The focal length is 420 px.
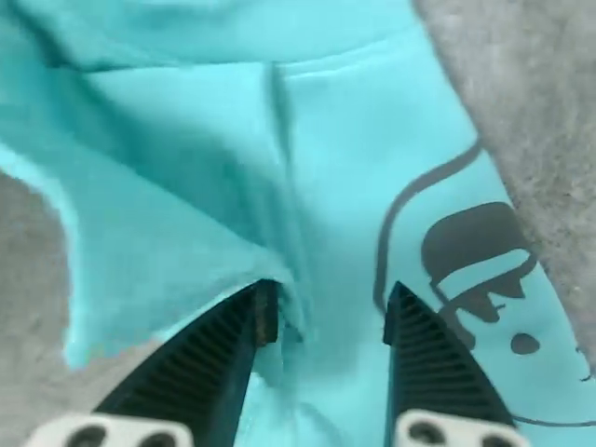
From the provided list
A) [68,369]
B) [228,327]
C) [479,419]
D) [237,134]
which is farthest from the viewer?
[68,369]

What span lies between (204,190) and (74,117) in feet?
0.138

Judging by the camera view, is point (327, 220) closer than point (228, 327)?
No

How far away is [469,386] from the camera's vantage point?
0.087 meters

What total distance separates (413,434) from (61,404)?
162 mm

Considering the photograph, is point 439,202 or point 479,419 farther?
point 439,202

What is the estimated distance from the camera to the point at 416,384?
8.8 cm

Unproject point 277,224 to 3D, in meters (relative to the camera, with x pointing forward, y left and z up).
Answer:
(0.137, 0.010, 0.000)

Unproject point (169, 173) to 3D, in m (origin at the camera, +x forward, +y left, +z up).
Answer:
(0.133, 0.044, 0.016)

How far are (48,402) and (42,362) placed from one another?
2.1 cm

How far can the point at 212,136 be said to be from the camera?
0.128m

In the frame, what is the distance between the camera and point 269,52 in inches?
4.72

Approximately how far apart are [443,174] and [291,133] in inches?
1.95

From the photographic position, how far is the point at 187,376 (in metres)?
0.089

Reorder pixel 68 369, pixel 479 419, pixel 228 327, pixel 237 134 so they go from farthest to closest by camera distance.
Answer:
pixel 68 369 → pixel 237 134 → pixel 228 327 → pixel 479 419

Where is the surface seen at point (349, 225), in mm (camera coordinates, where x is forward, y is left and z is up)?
(137, -14, -1)

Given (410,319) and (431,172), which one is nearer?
(410,319)

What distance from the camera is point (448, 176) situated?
132mm

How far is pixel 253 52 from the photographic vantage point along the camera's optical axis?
0.120 m

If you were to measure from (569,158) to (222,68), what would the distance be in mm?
116

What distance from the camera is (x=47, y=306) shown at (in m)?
0.157

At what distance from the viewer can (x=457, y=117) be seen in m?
0.133

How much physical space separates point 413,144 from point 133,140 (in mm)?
86
